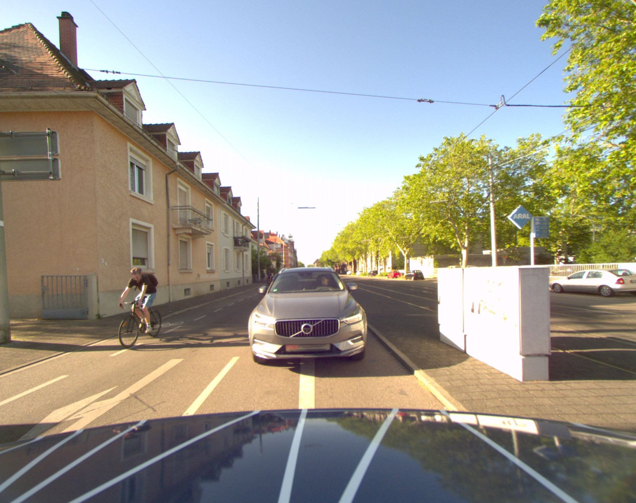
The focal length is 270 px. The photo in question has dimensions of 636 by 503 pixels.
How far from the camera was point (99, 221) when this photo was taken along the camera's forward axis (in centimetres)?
920

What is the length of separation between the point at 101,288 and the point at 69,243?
5.92ft

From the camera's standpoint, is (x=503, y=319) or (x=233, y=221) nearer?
(x=503, y=319)

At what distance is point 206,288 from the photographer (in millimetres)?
18467

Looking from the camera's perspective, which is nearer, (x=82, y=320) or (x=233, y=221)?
(x=82, y=320)

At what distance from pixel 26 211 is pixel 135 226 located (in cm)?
325

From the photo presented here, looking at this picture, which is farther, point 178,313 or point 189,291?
point 189,291

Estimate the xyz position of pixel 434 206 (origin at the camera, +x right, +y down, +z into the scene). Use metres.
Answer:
(11.36, -4.37, 27.60)

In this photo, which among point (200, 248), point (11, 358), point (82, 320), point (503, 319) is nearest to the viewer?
point (503, 319)

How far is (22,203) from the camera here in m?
8.85

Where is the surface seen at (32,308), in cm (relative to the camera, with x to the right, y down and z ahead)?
(-980, 193, 859)

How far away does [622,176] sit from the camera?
44.0 ft

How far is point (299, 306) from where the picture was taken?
4522 millimetres

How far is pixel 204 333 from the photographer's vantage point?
24.3 feet

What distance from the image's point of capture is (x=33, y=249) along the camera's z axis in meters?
8.79

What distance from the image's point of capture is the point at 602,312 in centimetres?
888

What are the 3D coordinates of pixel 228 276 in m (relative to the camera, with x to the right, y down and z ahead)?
(-8.26, 2.28, 24.00)

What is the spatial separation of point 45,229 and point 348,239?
7015cm

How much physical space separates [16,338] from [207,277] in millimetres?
12462

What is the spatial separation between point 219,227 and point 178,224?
7190 millimetres

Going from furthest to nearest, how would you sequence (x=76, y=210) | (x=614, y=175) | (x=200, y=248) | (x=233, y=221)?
1. (x=233, y=221)
2. (x=200, y=248)
3. (x=614, y=175)
4. (x=76, y=210)

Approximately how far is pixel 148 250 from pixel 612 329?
15.9m

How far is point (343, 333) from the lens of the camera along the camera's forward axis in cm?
381
